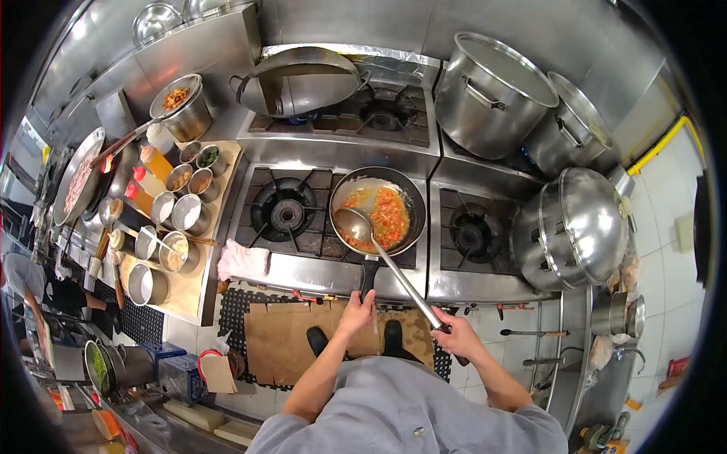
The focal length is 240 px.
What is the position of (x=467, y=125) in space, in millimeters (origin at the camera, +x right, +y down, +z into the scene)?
(358, -328, 632)

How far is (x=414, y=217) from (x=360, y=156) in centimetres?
30.1

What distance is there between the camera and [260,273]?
0.671 meters

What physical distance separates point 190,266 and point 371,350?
1052mm

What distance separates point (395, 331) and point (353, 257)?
82.1 centimetres

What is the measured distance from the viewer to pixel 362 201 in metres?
0.757

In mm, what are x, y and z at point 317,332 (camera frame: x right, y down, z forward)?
(-215, 598, 1256)

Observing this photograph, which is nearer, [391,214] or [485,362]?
[485,362]

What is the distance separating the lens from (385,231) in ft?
2.375

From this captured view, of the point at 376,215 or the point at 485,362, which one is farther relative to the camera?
the point at 376,215

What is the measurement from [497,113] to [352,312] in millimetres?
677

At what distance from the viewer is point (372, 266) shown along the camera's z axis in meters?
0.624

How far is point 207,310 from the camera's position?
1.952 ft

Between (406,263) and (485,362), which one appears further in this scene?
(406,263)

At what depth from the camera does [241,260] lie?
0.673m

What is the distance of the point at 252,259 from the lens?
0.679 metres

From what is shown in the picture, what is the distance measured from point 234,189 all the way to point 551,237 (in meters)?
1.091

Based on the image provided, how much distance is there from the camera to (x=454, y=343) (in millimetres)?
391

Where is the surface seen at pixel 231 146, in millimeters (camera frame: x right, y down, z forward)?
(-460, -309, 751)

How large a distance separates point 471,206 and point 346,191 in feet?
1.580

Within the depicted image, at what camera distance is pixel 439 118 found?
2.285 feet
